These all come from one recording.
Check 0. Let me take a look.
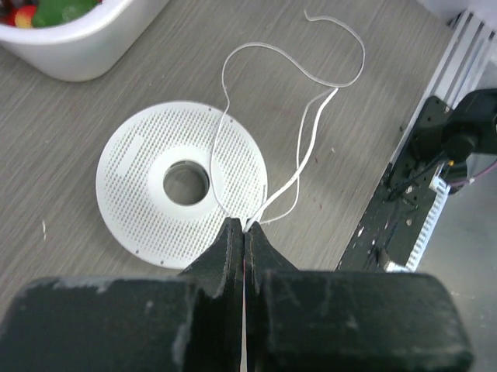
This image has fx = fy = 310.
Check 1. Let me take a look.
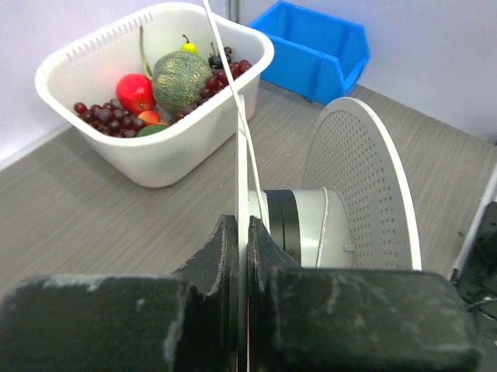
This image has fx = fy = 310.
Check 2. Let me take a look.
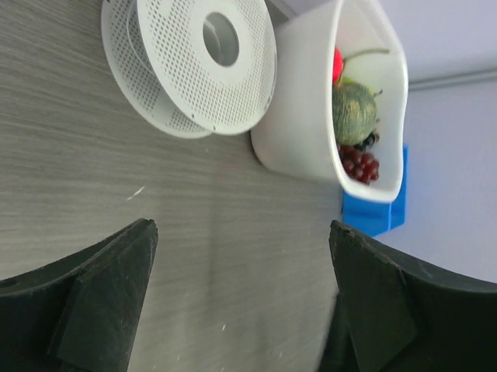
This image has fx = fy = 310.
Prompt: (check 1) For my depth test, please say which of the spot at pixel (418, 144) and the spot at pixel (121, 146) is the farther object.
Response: spot at pixel (418, 144)

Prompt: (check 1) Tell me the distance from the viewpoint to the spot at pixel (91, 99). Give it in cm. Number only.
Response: 55.6

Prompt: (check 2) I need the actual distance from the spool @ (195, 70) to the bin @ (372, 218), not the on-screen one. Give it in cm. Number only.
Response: 55.5

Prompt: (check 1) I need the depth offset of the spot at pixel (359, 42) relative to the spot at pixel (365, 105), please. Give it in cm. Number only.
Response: 49.2

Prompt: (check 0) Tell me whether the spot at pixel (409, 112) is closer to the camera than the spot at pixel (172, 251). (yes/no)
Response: no

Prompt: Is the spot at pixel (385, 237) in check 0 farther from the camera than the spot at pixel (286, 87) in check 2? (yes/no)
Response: yes

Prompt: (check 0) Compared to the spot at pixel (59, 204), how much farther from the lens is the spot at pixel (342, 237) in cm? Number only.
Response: 9.2

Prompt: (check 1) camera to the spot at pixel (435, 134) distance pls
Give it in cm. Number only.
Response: 61.5

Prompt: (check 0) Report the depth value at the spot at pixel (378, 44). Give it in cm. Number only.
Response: 53.3

